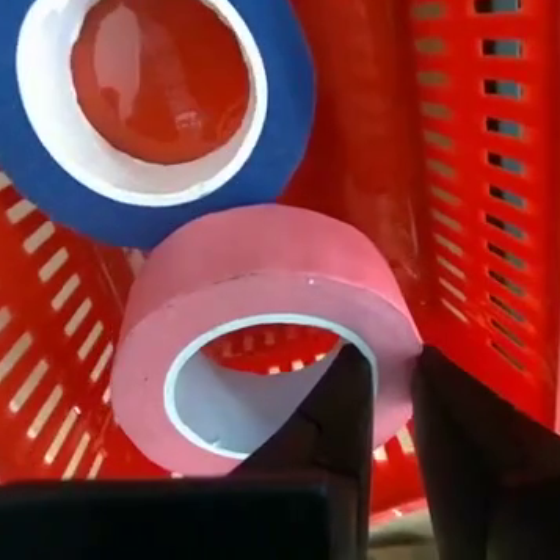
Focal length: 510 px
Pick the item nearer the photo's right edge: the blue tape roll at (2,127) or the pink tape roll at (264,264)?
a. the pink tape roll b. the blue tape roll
a. the pink tape roll
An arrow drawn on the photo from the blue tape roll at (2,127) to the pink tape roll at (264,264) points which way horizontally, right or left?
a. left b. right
b. right
